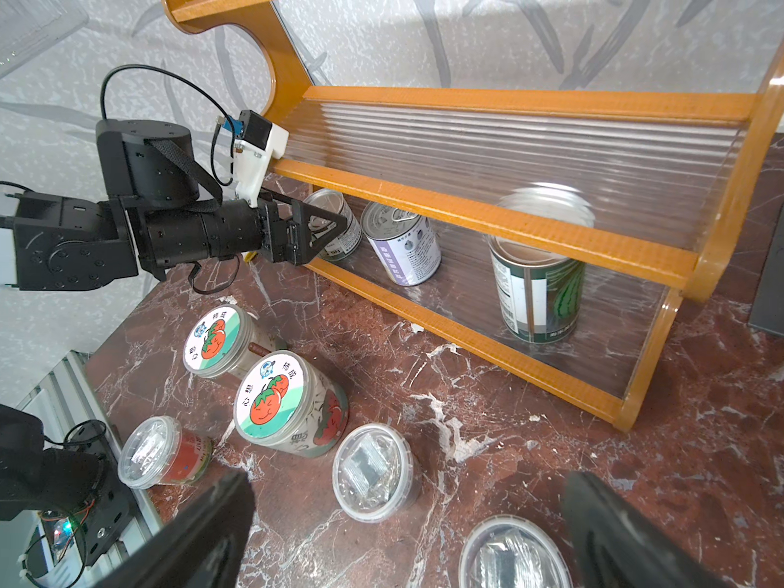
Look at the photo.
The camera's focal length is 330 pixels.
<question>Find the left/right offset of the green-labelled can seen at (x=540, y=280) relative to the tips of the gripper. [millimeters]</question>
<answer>right by 96 mm</answer>
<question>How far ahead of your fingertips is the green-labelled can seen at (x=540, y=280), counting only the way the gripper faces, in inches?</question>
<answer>roughly 6.3 in</answer>
